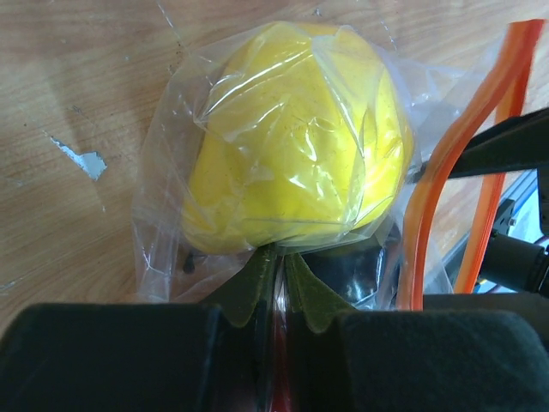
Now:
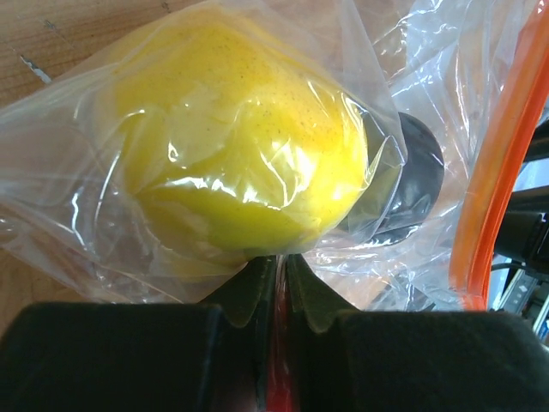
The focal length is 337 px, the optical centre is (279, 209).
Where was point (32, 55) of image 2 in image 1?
[60, 135]
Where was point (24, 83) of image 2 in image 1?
[52, 159]
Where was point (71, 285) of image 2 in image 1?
hidden
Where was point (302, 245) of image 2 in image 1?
moved
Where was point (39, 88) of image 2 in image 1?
[64, 162]
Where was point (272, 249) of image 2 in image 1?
moved
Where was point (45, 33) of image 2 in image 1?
[72, 117]
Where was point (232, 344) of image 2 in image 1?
on the gripper
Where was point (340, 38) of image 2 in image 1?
hidden
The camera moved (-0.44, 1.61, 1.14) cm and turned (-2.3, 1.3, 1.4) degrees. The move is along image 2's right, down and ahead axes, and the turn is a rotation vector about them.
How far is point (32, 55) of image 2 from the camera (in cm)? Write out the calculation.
In image 1: (60, 135)
Lens distortion: small
Without the rotation = (60, 135) rotated by (2.3, -1.3, -1.4) degrees = (45, 125)
Shift in y = 125 - 55 = 70 px
Pixels from centre = 125 - 209 = -84 px
Depth = (focal length * move down - pixels from centre * move ahead) / shift = (337 * 1.61 - (-84) * 1.14) / 70 = (542.57 - (-95.76)) / 70 = 638.33 / 70 = 9.1 cm
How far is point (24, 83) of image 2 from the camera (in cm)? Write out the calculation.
In image 1: (52, 159)
Lens distortion: small
Without the rotation = (52, 159) rotated by (2.3, -1.3, -1.4) degrees = (38, 150)
Shift in y = 150 - 83 = 67 px
Pixels from centre = 150 - 209 = -59 px
Depth = (focal length * move down - pixels from centre * move ahead) / shift = (337 * 1.61 - (-59) * 1.14) / 67 = (542.57 - (-67.26)) / 67 = 609.83 / 67 = 9.1 cm
